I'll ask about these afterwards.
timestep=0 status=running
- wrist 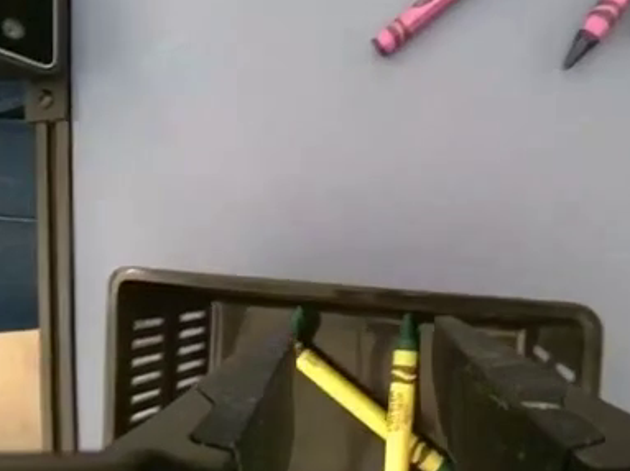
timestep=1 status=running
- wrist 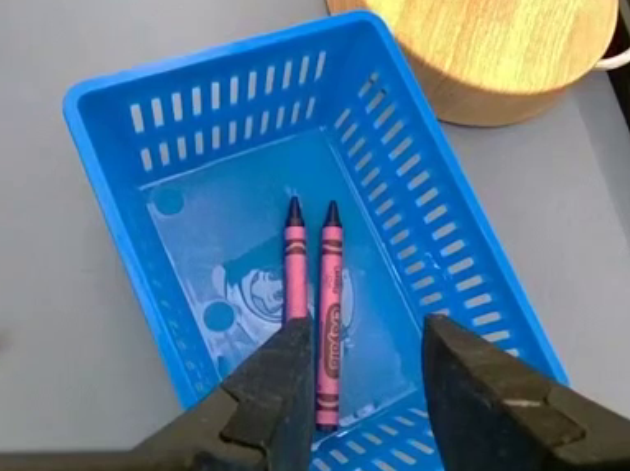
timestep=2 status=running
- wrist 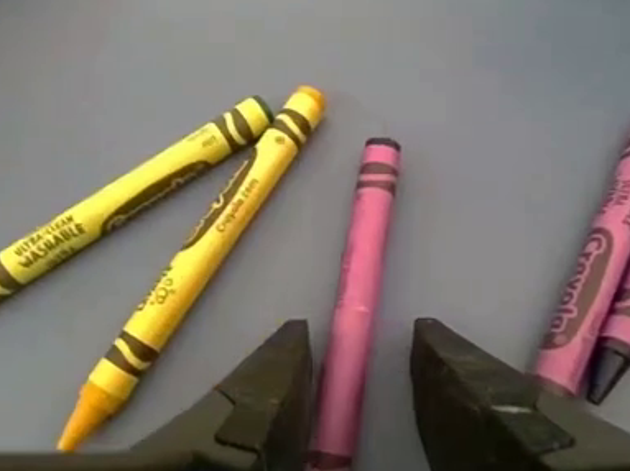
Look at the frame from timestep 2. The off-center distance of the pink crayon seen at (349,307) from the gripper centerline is 0.3 centimetres to the left.
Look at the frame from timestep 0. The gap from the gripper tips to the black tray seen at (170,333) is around 12.3 centimetres.
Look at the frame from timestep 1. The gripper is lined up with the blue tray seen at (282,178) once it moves 2.3 centimetres to the left and 0.7 centimetres up.
